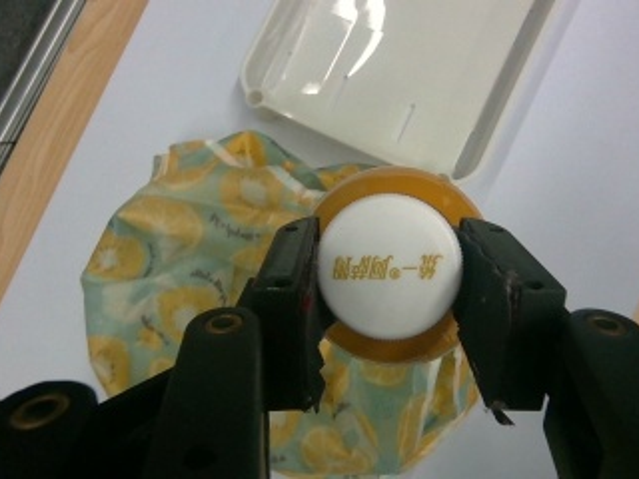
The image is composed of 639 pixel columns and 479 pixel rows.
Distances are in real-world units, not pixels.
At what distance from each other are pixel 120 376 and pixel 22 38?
1.208 m

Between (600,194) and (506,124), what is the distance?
95 mm

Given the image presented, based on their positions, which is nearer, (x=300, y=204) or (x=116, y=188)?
(x=300, y=204)

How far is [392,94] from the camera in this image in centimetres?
36.5

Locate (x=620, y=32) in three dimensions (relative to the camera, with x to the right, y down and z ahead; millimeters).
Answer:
(249, -172, 340)

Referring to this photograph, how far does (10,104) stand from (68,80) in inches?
35.31

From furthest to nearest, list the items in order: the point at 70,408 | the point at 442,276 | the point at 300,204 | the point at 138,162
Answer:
1. the point at 138,162
2. the point at 300,204
3. the point at 442,276
4. the point at 70,408

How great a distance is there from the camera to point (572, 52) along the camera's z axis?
13.61 inches

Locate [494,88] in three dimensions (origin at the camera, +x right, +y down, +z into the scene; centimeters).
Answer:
(14.6, -12.6, 35.2)

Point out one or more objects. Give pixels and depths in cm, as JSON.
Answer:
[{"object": "white printed lid", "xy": [388, 264], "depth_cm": 9.4}, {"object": "cloth", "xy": [176, 260], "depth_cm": 31.0}]

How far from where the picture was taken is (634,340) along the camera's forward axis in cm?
6.3

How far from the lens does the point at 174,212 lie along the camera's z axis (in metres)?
0.284

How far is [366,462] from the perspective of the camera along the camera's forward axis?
0.271 meters

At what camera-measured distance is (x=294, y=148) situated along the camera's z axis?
38.0 cm

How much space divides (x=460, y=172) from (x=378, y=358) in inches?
10.86

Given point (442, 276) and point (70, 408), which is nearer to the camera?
point (70, 408)

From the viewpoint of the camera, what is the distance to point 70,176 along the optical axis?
1.358 feet

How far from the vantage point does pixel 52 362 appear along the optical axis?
15.93 inches
